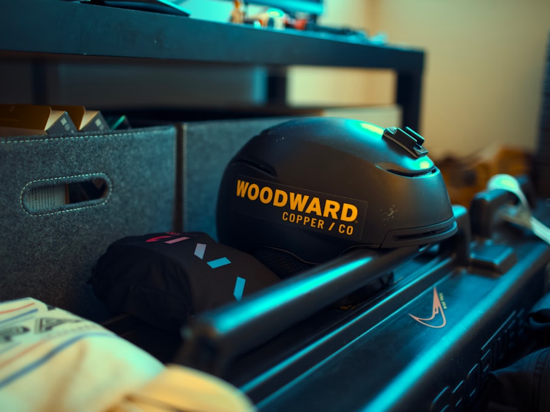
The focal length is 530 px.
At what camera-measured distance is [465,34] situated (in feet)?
6.67

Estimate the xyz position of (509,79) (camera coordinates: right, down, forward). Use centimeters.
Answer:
(87, -47, 197)

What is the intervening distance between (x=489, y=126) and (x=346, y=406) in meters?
1.85

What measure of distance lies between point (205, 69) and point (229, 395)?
1489mm

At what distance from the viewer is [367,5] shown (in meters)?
2.20

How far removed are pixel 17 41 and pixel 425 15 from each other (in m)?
1.90

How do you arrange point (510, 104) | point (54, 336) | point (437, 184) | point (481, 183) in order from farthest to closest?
point (510, 104)
point (481, 183)
point (437, 184)
point (54, 336)

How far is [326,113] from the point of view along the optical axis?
3.72 ft

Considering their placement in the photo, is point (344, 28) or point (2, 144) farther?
point (344, 28)

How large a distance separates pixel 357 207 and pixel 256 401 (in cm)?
23

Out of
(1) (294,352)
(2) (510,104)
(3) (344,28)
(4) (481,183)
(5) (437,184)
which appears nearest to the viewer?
(1) (294,352)

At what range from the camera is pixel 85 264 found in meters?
0.62

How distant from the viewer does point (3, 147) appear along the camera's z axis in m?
0.51

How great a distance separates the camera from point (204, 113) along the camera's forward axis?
45.3 inches

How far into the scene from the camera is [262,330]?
39cm

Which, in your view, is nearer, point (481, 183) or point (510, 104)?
point (481, 183)

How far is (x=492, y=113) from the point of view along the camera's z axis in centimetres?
204

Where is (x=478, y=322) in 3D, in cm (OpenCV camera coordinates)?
(24, 13, 62)

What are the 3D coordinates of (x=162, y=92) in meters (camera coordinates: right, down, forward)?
(-0.34, -0.35, 1.61)

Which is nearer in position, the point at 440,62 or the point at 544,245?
the point at 544,245

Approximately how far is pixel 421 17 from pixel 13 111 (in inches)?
72.7

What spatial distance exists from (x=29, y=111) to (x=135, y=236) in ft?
0.62

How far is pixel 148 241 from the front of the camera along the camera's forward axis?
22.4 inches
